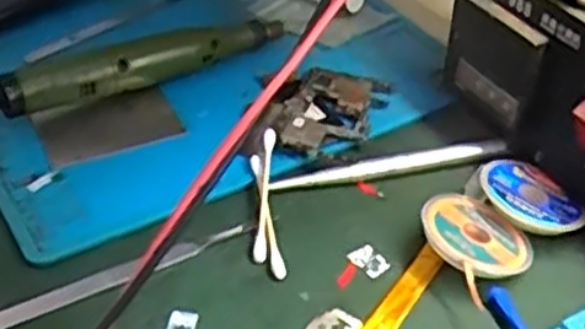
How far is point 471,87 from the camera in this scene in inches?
15.40

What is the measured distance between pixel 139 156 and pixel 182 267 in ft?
0.257

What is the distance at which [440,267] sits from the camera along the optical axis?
34.5cm

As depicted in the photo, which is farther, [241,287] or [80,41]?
[80,41]

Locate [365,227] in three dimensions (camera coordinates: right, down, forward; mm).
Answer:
(31, 27, 364)

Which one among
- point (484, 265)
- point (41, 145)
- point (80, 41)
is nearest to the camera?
point (484, 265)

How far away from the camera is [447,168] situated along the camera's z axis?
1.266 ft

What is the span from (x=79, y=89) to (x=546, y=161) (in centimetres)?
21.9

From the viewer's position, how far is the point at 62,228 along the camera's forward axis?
0.359 m

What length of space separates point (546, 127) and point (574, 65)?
0.035 metres

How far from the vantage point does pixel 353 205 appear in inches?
14.82

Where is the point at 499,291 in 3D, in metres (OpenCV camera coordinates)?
(0.080, 0.049, 0.333)

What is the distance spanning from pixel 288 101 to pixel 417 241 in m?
0.104

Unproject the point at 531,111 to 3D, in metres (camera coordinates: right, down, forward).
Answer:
(0.102, -0.023, 0.366)

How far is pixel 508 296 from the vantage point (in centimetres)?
33.1

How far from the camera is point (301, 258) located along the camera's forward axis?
0.347 m

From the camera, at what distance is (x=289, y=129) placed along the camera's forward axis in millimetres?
397

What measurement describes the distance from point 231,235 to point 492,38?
0.465ft

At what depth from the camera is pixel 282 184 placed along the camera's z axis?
37.8 cm

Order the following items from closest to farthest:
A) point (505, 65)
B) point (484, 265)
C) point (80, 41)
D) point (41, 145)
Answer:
point (484, 265), point (505, 65), point (41, 145), point (80, 41)

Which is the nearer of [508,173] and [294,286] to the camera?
[294,286]

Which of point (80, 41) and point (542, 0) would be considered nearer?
point (542, 0)
